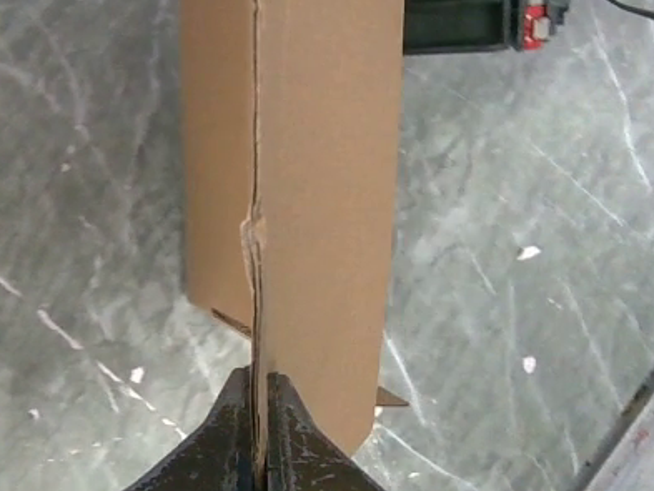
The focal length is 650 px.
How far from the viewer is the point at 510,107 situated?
17.35 inches

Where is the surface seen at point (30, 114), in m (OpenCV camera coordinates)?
(-0.163, -0.073, 0.353)

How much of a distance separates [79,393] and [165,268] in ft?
0.274

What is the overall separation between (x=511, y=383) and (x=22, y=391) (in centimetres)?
29.2

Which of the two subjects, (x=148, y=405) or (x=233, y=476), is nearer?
(x=233, y=476)

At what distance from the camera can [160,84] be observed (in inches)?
14.80

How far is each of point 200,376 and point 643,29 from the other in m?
0.382

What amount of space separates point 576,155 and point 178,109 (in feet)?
0.855

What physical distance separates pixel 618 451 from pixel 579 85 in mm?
243

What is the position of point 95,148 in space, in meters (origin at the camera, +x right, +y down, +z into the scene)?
(-0.130, -0.054, 0.360)

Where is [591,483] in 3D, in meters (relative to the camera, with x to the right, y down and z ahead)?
(0.171, 0.154, 0.424)

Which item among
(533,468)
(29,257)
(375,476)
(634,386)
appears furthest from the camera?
(634,386)

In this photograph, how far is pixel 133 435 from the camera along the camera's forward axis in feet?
1.132

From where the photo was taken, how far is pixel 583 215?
44.6cm

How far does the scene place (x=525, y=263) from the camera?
1.408 ft

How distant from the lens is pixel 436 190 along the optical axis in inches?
16.44

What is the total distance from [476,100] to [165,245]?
21.8 centimetres

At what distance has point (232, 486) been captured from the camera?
0.265 ft

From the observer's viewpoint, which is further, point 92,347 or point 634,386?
point 634,386

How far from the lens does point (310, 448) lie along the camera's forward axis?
0.095 metres

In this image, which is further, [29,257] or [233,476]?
[29,257]

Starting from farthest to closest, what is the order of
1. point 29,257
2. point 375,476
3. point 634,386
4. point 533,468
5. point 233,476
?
point 634,386 > point 533,468 > point 375,476 > point 29,257 > point 233,476

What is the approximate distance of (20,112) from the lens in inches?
13.83
